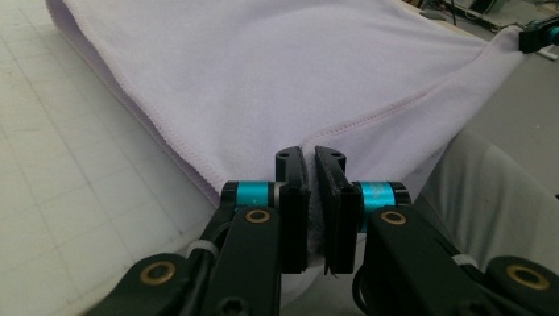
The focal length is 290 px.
Which of the surface at (59,37) or the surface at (154,196) is the shorter distance from the camera?
=> That would be the surface at (154,196).
For this image, determine the depth of the surface at (394,229). (Unit: cm)
=> Somewhere near 6.6 cm.
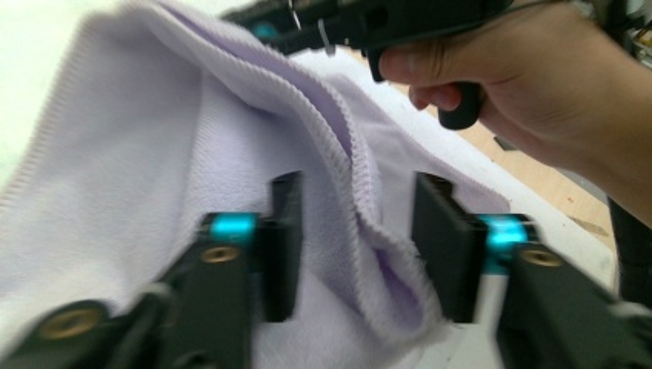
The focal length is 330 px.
Which of the surface at (609,116) or the surface at (94,137) is the shorter distance from the camera?
=> That would be the surface at (609,116).
For this image, determine the depth of the surface at (394,211). (Unit: cm)
=> Somewhere near 22.4 cm.
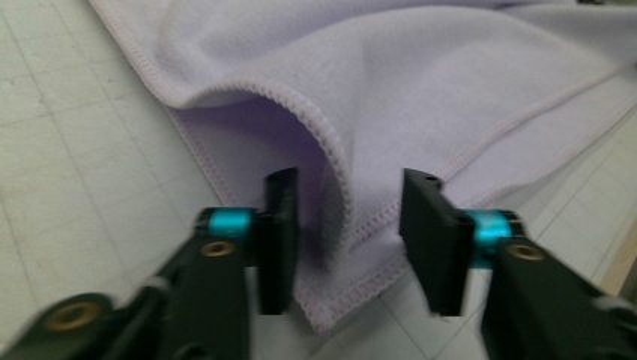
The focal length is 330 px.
Which of the surface at (452,78) or the surface at (310,144) is the shorter distance from the camera?
=> That would be the surface at (310,144).
For this image, determine the depth of the surface at (290,290). (Unit: cm)
=> Somewhere near 7.9 cm.
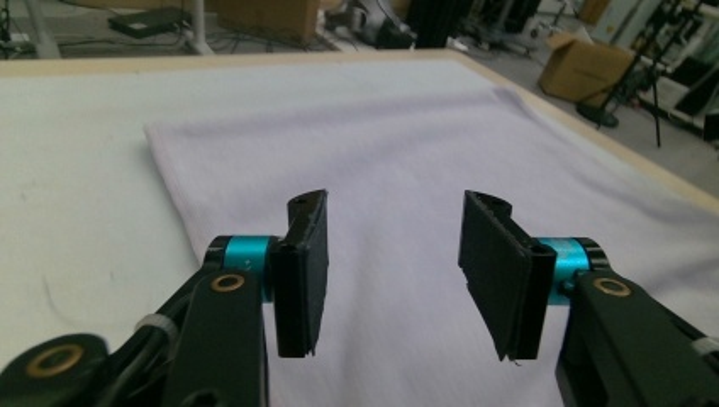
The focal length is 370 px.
Which of the surface at (380,273) or the surface at (323,95) is the shorter distance from the camera?
=> That would be the surface at (380,273).
For this image, determine the depth of the surface at (338,214). (Unit: cm)
=> Somewhere near 22.6 cm.
